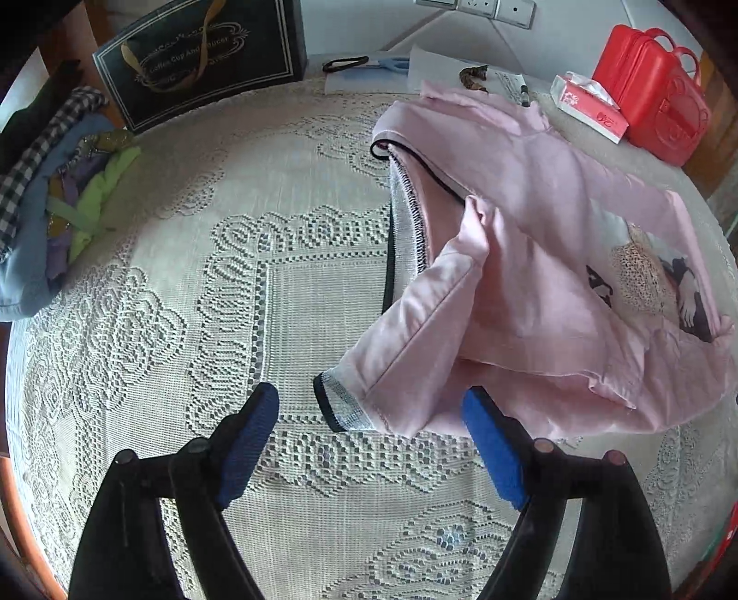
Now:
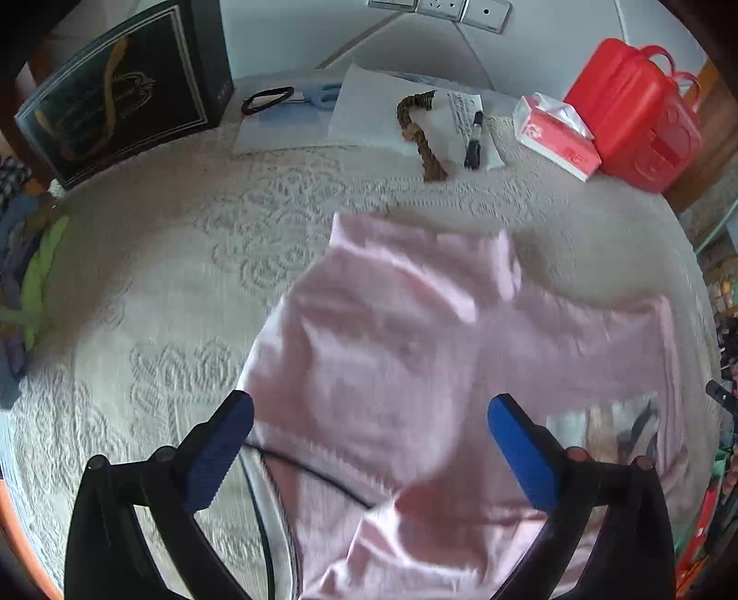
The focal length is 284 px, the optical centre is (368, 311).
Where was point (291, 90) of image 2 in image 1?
[366, 59]
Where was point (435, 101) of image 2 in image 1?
[488, 74]
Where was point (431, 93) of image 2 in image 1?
[485, 67]
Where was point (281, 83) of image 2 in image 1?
[353, 55]
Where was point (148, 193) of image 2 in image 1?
[238, 119]
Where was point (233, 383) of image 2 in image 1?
[345, 239]
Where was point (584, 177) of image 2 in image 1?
[616, 139]
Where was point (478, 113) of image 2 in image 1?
[523, 87]
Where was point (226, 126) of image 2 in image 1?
[309, 80]
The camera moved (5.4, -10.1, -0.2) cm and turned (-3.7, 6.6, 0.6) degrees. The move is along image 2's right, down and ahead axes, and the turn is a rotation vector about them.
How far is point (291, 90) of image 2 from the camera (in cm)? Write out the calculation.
Match in image 1: (366, 59)
Lens distortion: too large to triangulate
Depth ≈ 24.6 cm
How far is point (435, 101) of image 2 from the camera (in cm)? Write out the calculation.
Match in image 1: (488, 74)
Lens distortion: too large to triangulate
Depth ≈ 27.8 cm
